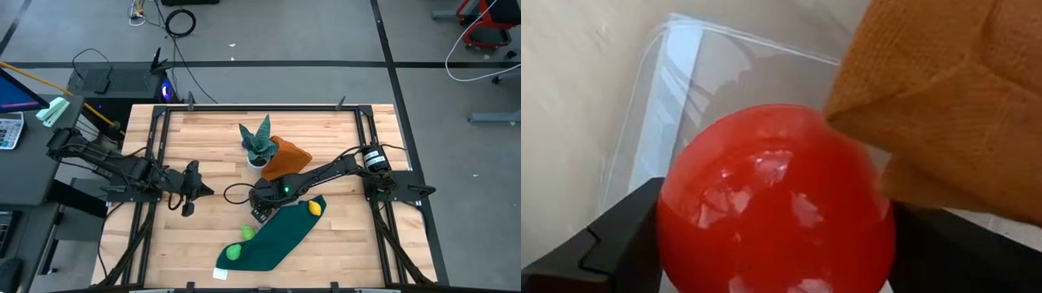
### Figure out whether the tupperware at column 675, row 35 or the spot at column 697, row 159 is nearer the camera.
The spot at column 697, row 159 is closer.

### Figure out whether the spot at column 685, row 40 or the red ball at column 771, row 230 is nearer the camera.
The red ball at column 771, row 230 is closer.

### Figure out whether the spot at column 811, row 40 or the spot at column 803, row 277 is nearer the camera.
The spot at column 803, row 277 is closer.

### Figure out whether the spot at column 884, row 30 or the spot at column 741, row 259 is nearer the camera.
The spot at column 884, row 30 is closer.

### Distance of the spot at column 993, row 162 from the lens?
The spot at column 993, row 162 sits about 49 mm away.

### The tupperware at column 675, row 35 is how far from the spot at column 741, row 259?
I'd say 78 mm.

